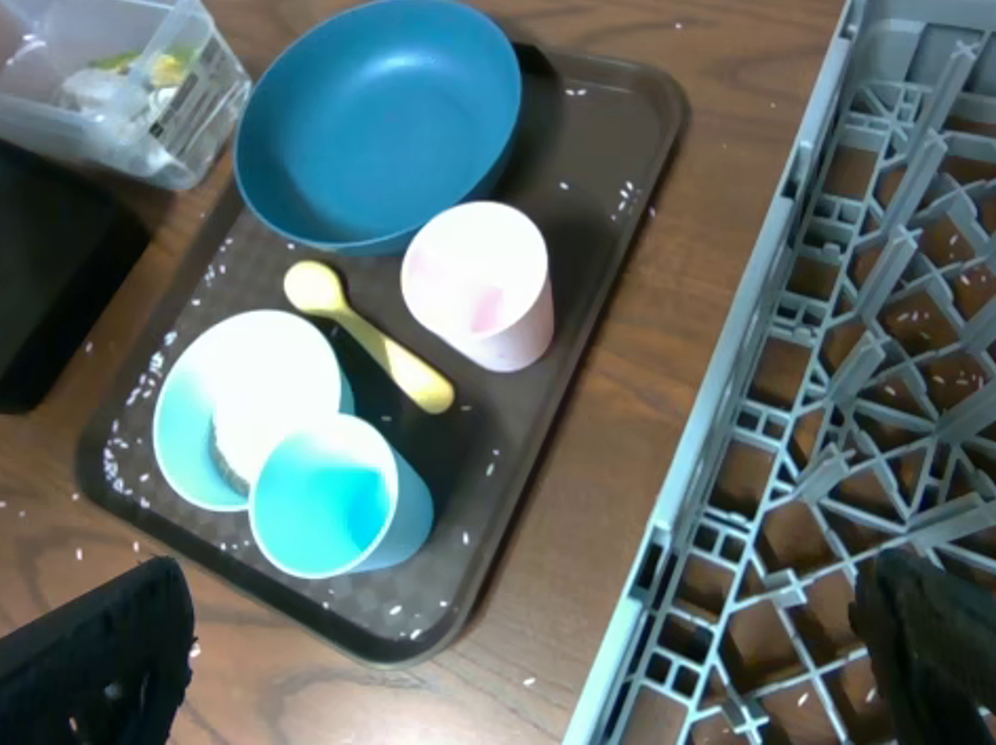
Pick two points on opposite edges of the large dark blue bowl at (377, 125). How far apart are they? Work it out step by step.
True size ≈ 20.1 cm
Edge pixels: (256, 212), (505, 35)
Size in the image = √((505 − 256)² + (212 − 35)²) = 305 px
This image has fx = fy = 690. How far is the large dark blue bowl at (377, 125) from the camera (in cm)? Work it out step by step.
Depth = focal length × true size ÷ size in the image = 690 × 20.1 ÷ 305 = 45.5 cm
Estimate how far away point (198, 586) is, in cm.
41.4
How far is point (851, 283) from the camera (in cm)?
37.1
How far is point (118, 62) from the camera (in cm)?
57.4
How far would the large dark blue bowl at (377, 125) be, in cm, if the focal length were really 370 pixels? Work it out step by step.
Depth = focal length × true size ÷ size in the image = 370 × 20.1 ÷ 305 = 24.4 cm
